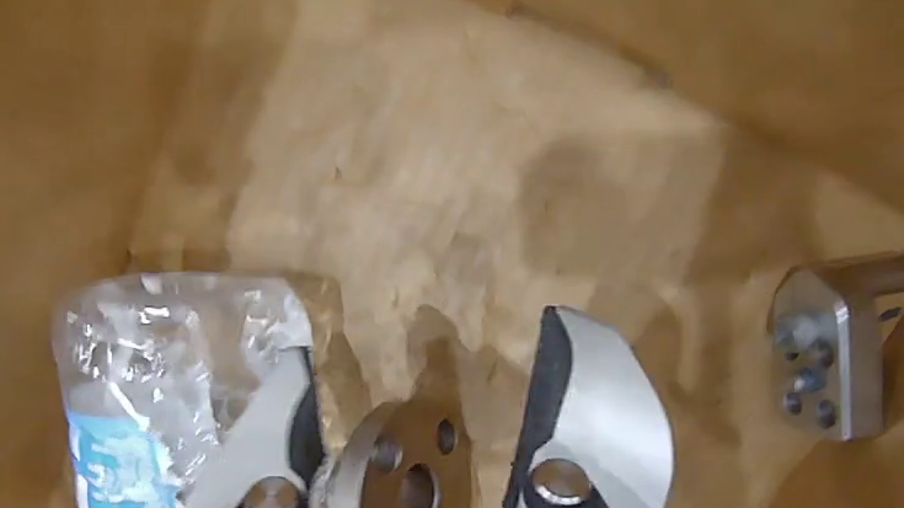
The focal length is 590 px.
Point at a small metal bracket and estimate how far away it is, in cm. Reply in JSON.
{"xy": [839, 358], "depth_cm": 13.8}
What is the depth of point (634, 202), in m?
0.17
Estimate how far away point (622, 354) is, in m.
0.10
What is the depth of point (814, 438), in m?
0.16
